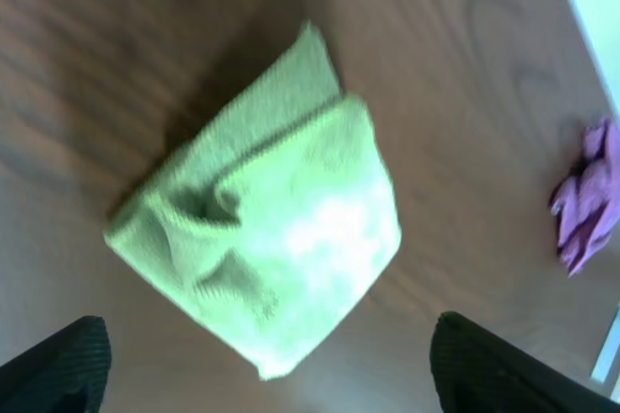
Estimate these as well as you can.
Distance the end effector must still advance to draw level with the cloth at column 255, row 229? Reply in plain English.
The cloth at column 255, row 229 lies ahead of the gripper tips, along the gripper axis, by 3.6 inches.
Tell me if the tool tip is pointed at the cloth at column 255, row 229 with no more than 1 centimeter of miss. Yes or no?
No
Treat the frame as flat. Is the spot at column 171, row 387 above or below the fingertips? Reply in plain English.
The spot at column 171, row 387 appears below the fingertips in the frame.
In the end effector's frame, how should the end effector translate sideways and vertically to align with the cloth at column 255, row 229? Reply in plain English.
Aligning the claw with the cloth at column 255, row 229 in the gripper frame takes 0.1 inches left and 1.1 inches down.
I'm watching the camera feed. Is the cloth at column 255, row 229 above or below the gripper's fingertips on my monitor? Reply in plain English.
In the picture, the cloth at column 255, row 229 is above the gripper's fingertips.
